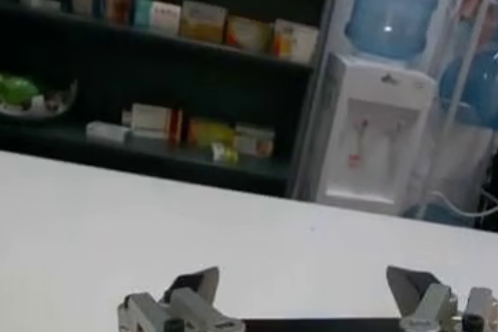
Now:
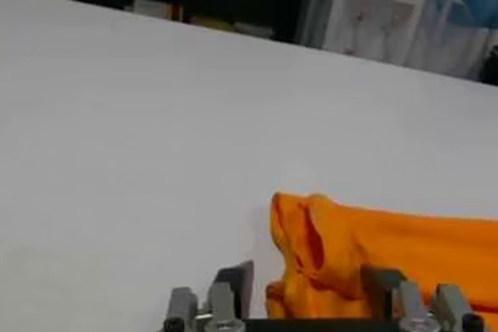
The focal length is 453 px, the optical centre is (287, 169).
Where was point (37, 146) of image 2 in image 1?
out of view
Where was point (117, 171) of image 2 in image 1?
out of view
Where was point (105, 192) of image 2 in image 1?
out of view
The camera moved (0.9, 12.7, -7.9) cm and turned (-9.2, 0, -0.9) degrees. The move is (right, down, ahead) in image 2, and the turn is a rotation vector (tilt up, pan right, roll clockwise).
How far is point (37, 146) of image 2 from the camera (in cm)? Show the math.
In image 1: out of view, so can't triangulate
Depth ≈ 27.9 cm
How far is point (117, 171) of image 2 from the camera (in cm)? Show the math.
In image 1: out of view, so can't triangulate
Depth ≈ 27.3 cm
